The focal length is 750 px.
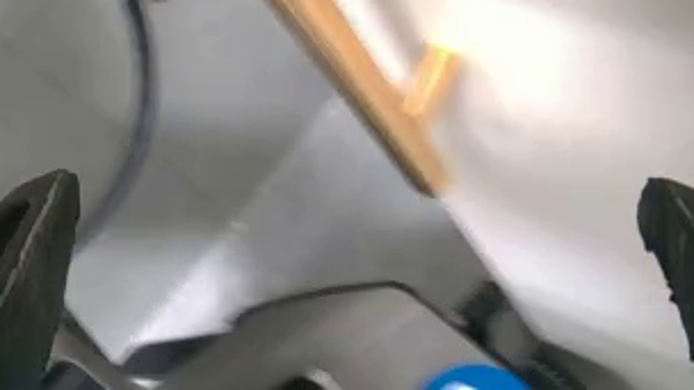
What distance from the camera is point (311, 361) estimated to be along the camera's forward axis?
24.87 inches

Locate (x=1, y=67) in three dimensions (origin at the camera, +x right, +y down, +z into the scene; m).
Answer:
(-0.339, -0.125, 0.719)

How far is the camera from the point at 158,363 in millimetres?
702

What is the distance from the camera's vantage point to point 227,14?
0.853 metres

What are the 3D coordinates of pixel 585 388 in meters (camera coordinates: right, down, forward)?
(0.177, 0.145, 0.559)

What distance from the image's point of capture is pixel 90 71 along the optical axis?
0.784 m

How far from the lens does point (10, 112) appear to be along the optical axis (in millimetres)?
750

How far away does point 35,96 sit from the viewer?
758 mm

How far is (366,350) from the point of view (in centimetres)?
61.8

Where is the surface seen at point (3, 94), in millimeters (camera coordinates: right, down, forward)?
(-344, -100, 735)

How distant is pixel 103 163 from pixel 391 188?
356mm

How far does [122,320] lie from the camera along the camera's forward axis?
1.003 m

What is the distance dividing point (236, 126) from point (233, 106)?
0.104ft

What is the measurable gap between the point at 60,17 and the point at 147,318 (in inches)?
18.15

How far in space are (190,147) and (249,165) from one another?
10.5cm

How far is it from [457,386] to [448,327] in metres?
0.047

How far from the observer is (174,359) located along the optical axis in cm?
70.3

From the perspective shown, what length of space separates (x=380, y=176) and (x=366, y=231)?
7.3 cm
